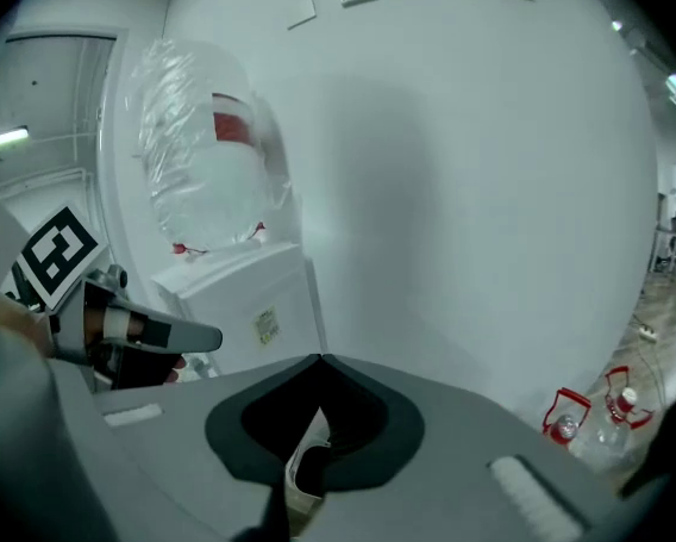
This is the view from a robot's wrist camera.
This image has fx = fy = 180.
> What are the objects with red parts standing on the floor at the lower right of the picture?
Clear plastic bottles.
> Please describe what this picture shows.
A wide-angle view from a gripper shows a white room with a large plastic-wrapped container resting on a white box-like object, a second gripper device bearing a black-and-white marker at the left, and clear bottles with red handles on the floor at the lower right.
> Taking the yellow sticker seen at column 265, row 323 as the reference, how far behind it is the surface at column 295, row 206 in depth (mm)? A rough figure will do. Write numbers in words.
eighty-eight millimetres
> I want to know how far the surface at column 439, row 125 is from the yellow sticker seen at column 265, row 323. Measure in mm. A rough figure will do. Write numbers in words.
four hundred seventy-four millimetres
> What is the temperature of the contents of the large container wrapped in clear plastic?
The temperature cannot be determined from the photo.
